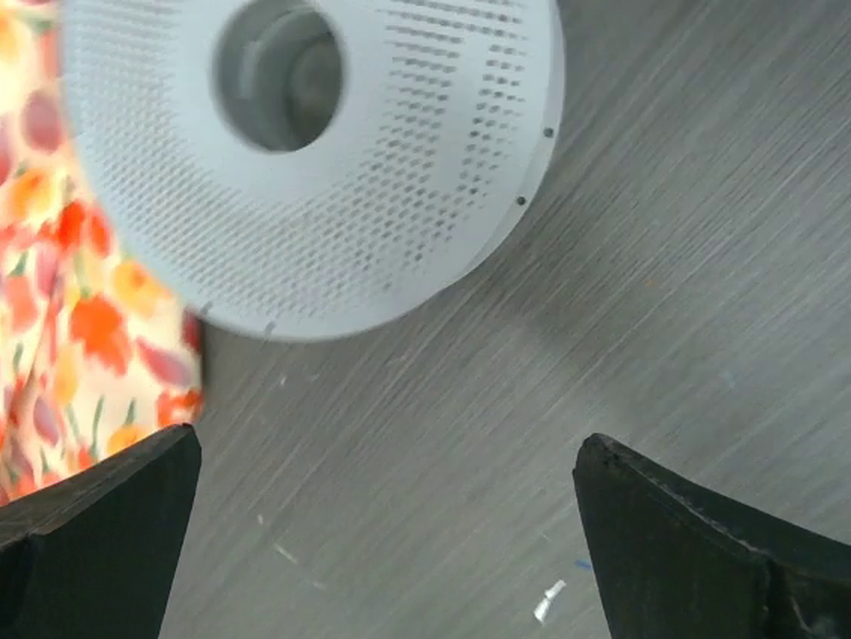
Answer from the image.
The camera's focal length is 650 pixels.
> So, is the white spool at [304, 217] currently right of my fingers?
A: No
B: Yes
A
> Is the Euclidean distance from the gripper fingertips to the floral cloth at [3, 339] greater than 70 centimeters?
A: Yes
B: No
B
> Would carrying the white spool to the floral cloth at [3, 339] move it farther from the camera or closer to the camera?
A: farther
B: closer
A
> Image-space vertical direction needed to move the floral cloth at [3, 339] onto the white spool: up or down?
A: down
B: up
B
